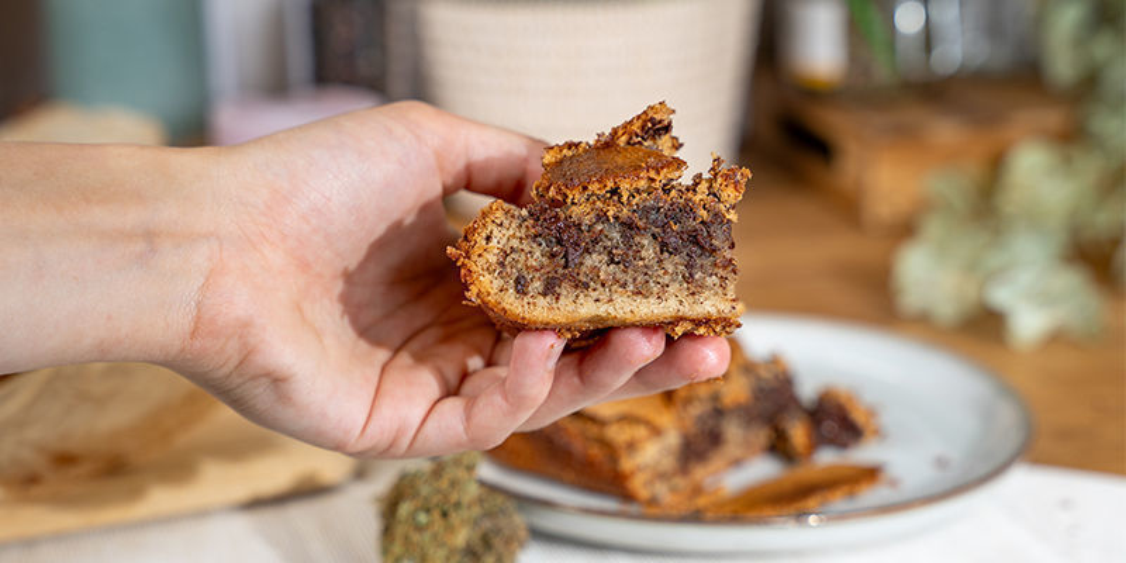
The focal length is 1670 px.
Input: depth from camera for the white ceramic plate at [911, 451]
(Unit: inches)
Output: 24.8
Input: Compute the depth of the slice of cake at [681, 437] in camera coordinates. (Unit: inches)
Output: 23.9
